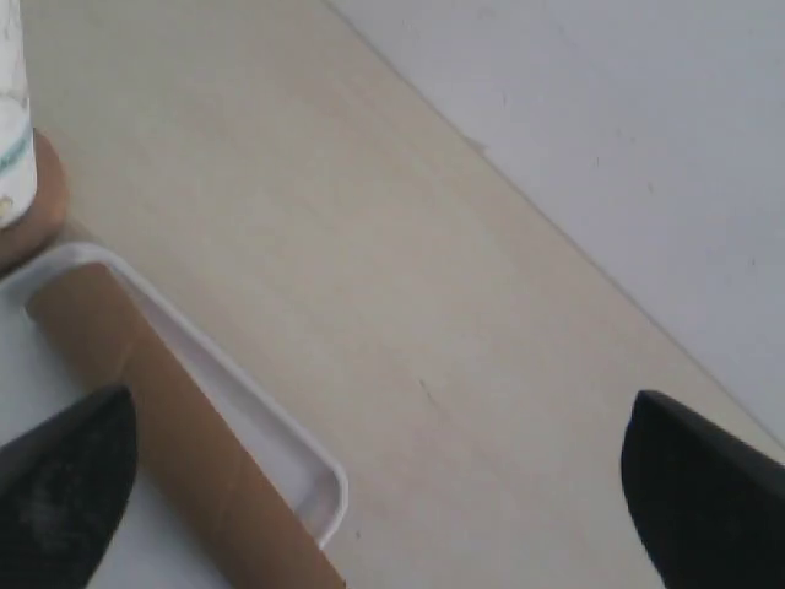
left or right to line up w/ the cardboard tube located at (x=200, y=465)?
left
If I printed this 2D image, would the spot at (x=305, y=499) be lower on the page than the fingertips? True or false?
true
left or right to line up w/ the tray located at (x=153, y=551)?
left
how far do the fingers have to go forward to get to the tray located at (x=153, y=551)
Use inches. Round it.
around 7 in
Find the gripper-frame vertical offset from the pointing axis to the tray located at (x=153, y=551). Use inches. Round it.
down: 8 in
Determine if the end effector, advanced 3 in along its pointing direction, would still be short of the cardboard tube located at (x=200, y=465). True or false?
true
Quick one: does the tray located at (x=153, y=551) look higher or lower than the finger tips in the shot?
lower
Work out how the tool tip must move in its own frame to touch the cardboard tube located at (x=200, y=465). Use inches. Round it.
left: 4 in, down: 6 in, forward: 7 in
